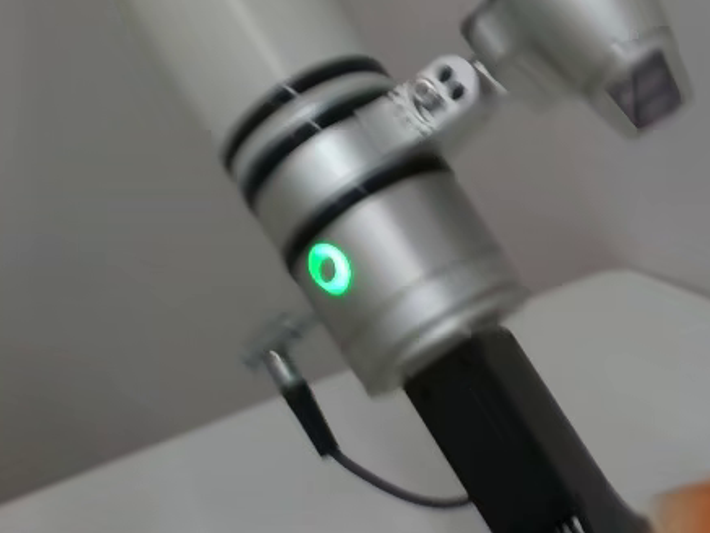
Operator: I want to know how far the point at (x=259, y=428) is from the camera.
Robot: 74.4 cm.
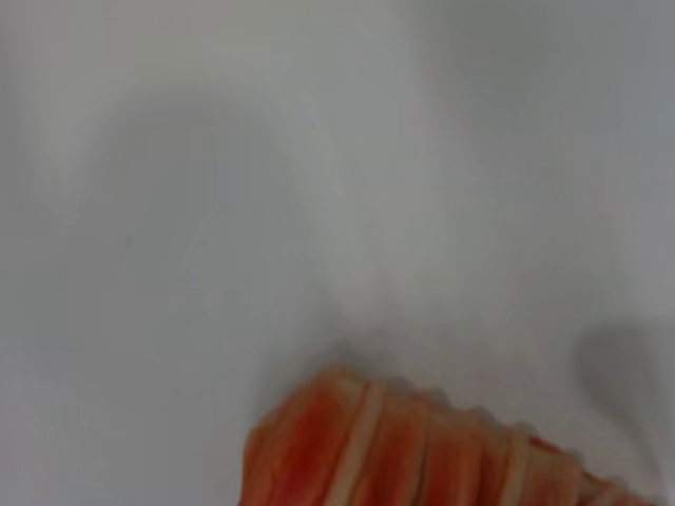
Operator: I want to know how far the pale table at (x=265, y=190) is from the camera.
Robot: 20.2 cm.
